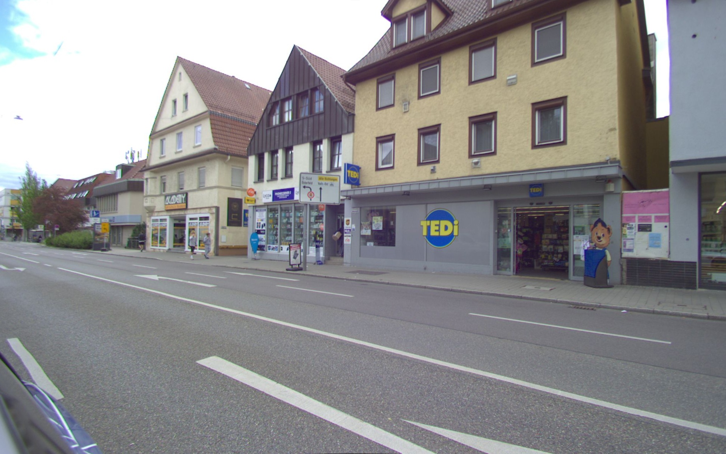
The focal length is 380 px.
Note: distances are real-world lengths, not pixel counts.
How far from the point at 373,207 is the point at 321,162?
4.66 meters

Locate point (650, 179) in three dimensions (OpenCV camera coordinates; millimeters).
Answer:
(13854, -2140, 17835)

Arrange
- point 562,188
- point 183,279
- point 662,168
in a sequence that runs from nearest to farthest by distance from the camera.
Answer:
1. point 562,188
2. point 183,279
3. point 662,168

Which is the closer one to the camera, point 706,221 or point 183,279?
point 706,221

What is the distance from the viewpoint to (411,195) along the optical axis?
15.5m

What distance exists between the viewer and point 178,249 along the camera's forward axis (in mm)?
31806

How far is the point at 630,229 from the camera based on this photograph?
1064 cm

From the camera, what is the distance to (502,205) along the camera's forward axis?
44.0 feet

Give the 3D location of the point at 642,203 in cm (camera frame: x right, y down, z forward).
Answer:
(796, -60, 1054)

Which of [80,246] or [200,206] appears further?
[80,246]

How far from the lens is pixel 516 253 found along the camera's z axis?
13143 mm

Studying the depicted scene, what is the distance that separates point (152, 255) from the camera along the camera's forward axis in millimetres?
30767

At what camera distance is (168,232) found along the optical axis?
31228 millimetres

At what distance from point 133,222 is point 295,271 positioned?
39.5 m

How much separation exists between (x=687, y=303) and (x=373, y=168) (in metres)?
11.7

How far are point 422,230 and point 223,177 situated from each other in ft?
55.2

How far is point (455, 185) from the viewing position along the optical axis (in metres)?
13.4

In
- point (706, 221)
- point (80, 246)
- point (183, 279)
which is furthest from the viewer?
point (80, 246)

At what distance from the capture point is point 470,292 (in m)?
10.3

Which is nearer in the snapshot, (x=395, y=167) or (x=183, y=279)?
(x=183, y=279)

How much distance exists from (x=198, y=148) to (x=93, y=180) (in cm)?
6745

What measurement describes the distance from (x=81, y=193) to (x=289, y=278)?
85.2 meters

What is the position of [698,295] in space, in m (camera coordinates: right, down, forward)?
(8.26, 1.63, 9.13)
